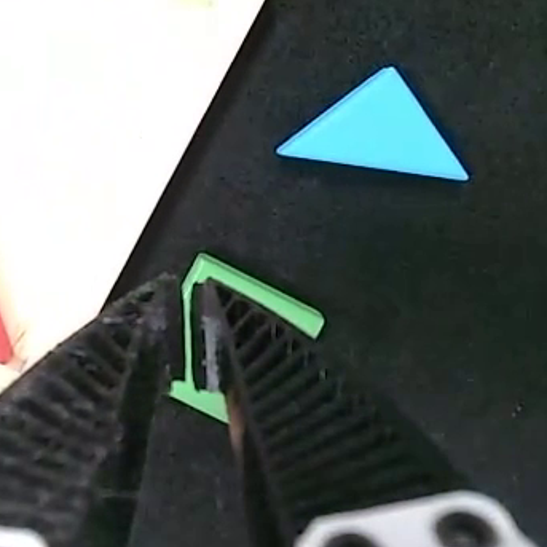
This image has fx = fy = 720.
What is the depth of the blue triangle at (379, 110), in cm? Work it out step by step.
True size: about 2.4 cm
Edges: (372, 168), (386, 67)
Size in pixels = sqrt((386 - 372)^2 + (168 - 67)^2) = 102 px
Depth = focal length * true size / size in pixels = 720 * 2.4 / 102 = 16.9 cm
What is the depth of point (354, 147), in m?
0.172
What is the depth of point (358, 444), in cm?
9.2
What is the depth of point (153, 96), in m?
0.174
